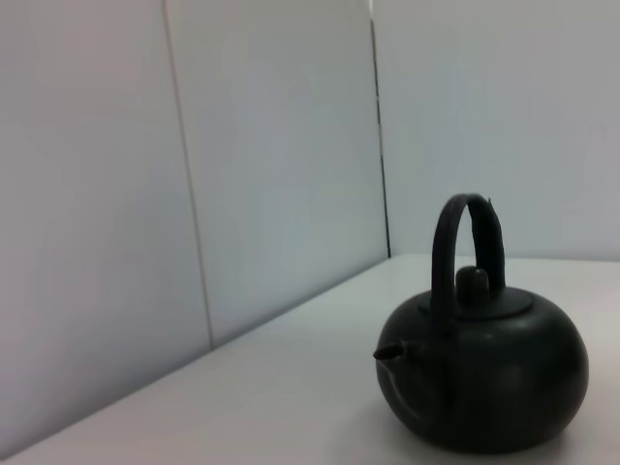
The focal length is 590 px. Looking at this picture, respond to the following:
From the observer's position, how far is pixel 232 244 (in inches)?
25.43

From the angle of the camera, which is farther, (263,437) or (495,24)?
(495,24)

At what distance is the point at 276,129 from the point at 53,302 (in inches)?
13.00

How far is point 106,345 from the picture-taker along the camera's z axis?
52.3 centimetres

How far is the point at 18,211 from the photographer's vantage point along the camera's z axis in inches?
17.94

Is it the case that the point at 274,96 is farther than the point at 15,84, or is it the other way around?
the point at 274,96

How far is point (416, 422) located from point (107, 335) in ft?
0.953

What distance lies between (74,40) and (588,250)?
67.2cm

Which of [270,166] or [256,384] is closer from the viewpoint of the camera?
[256,384]

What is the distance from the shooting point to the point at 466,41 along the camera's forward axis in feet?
2.663

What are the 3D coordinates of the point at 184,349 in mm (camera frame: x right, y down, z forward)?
(-120, 116, 596)

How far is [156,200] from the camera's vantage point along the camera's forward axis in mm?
559

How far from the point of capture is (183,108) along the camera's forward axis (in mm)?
582

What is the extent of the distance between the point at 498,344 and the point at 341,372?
7.80 inches

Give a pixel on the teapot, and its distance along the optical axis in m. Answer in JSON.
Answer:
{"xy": [484, 374], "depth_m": 0.342}

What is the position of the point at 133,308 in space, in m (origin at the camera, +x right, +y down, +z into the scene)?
(-0.156, 0.068, 0.544)

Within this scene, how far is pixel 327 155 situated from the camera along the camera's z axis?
0.790m

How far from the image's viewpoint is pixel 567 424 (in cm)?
36.3
